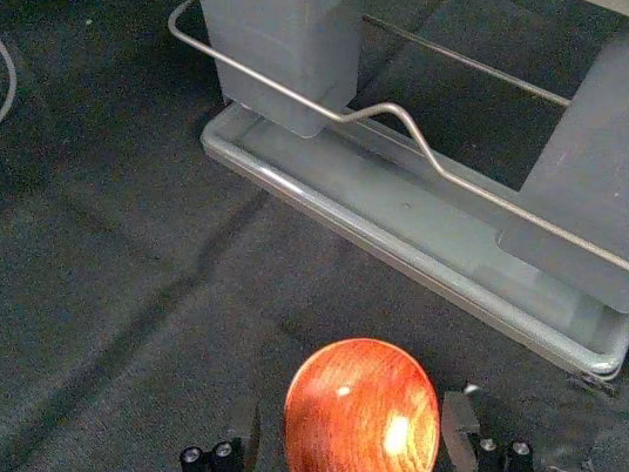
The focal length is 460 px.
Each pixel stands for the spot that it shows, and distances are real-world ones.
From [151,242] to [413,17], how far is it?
246 millimetres

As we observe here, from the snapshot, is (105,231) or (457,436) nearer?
(457,436)

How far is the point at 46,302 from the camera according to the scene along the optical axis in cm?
23.2

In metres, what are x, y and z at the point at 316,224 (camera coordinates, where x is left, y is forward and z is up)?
(-0.001, 0.249, 0.006)

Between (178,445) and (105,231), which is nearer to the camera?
(178,445)

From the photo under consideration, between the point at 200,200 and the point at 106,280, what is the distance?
0.210 feet

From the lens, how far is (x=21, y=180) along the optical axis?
0.266 metres

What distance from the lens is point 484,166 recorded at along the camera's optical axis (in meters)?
0.272

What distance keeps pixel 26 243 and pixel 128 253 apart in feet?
0.187

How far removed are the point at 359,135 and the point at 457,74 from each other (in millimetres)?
95

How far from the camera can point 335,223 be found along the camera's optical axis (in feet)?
0.786

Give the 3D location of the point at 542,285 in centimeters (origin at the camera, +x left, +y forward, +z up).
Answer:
(-10.9, 21.9, -2.4)

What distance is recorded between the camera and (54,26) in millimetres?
334

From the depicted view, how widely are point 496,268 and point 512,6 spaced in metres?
0.226

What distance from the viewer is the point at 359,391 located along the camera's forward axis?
18.2 centimetres

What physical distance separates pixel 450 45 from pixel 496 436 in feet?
0.833

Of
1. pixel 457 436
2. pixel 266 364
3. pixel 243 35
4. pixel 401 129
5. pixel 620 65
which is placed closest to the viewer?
pixel 620 65

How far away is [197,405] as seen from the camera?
207 millimetres

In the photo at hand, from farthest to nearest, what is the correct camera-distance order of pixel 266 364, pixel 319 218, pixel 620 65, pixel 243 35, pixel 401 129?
pixel 401 129 > pixel 319 218 > pixel 266 364 > pixel 243 35 > pixel 620 65

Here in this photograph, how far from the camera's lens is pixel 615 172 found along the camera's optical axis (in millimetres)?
135

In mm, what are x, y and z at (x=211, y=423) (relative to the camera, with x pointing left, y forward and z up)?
(45, 203, -83)

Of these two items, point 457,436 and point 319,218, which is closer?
point 457,436

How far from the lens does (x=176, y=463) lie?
0.196 m
